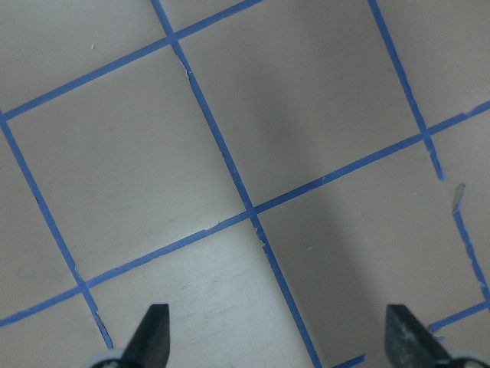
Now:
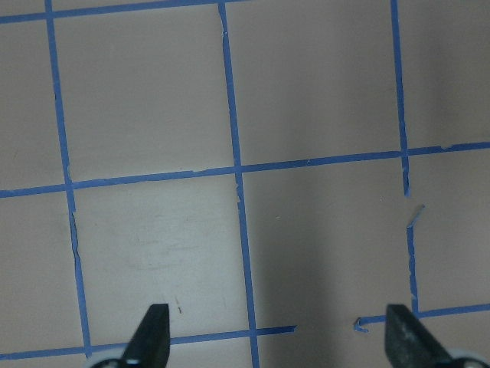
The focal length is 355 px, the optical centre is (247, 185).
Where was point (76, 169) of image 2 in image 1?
[85, 266]
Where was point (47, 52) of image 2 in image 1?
[13, 157]
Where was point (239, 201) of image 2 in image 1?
[263, 245]
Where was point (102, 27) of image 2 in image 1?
[59, 111]
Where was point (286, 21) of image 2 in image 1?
[250, 36]
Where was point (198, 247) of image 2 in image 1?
[236, 306]
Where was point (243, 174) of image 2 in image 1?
[259, 215]
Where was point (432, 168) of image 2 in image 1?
[461, 140]
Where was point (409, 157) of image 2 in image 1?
[432, 137]
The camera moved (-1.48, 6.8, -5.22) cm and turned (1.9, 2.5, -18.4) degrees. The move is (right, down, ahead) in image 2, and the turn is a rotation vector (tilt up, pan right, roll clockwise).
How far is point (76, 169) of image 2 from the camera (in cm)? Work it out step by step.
Same point in image 1: (85, 266)
Lens distortion: small
Corrected for the turn = (85, 266) rotated by (-1.9, -2.5, 18.4) degrees = (45, 221)
Disparity in y = 221 - 169 = 52 px
Pixels from centre = 221 - 185 = 36 px
Depth = (focal length * move down - pixels from centre * move ahead) / disparity = (355 * 6.8 - 36 * (-5.22)) / 52 = (2414 - (-187.92)) / 52 = 2601.92 / 52 = 50.0 cm
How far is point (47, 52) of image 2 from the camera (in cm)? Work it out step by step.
Same point in image 1: (13, 157)
Lens distortion: small
Corrected for the turn = (13, 157) rotated by (-1.9, -2.5, 18.4) degrees = (11, 91)
Disparity in y = 91 - 52 = 39 px
Pixels from centre = 91 - 185 = -94 px
Depth = (focal length * move down - pixels from centre * move ahead) / disparity = (355 * 6.8 - (-94) * (-5.22)) / 39 = (2414 - 490.68) / 39 = 1923.32 / 39 = 49.3 cm
